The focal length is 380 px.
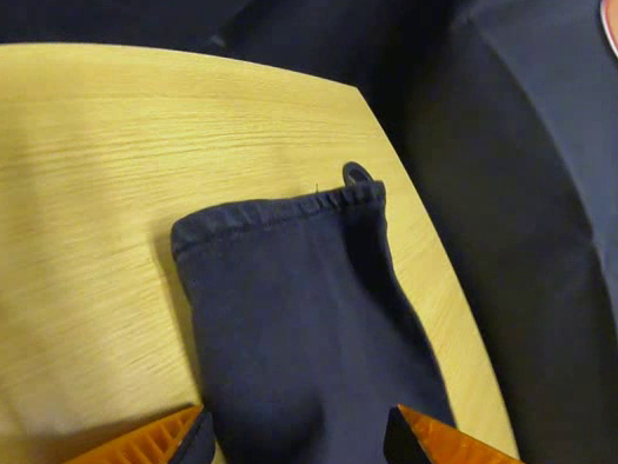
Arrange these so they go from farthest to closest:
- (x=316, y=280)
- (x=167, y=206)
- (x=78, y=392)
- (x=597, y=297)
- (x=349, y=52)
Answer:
(x=349, y=52) > (x=597, y=297) > (x=316, y=280) > (x=167, y=206) > (x=78, y=392)

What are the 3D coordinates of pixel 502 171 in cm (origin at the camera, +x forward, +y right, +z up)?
(43.7, 24.7, 9.4)

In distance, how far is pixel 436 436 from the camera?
106mm

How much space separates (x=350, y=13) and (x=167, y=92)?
1.489ft

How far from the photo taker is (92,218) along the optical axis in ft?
0.463

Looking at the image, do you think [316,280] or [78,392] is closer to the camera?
[78,392]

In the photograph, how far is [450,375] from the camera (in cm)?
35.0

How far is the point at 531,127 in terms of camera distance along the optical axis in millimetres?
405

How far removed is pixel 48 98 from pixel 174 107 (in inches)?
3.12

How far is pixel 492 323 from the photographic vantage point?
1.557ft

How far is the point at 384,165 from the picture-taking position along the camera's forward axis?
1.391 feet

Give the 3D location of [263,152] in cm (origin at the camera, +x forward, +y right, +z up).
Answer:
(25.7, -3.2, 6.3)

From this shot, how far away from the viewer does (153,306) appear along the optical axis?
14.8 centimetres

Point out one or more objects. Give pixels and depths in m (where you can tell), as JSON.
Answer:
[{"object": "jeans", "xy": [310, 368], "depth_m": 0.185}, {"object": "cuffs", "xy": [274, 220]}]

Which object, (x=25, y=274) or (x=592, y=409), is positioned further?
(x=592, y=409)

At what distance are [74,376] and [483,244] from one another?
482mm

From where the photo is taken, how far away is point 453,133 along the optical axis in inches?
18.25

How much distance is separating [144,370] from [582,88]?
0.546 metres
